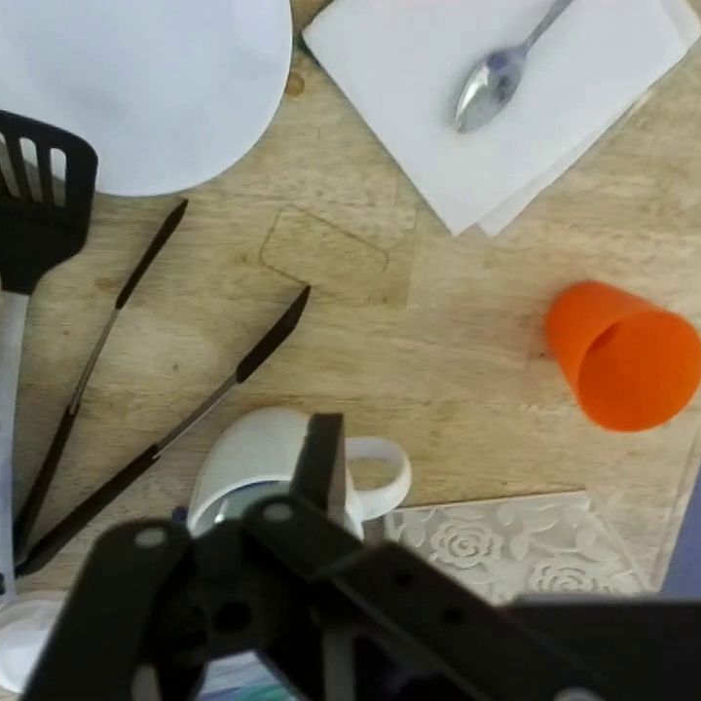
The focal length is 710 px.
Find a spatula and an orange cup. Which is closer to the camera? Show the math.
Spatula: pixel (23, 214), depth ≈ 38.2 cm
Orange cup: pixel (627, 354), depth ≈ 44.3 cm
Depths: 38.2 < 44.3
Answer: spatula
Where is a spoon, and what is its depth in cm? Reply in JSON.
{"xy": [491, 89], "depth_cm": 39.3}
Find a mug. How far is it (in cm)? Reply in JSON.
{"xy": [252, 449], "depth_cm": 38.5}
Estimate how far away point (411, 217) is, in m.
0.428
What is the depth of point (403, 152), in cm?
40.7
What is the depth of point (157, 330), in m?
0.433
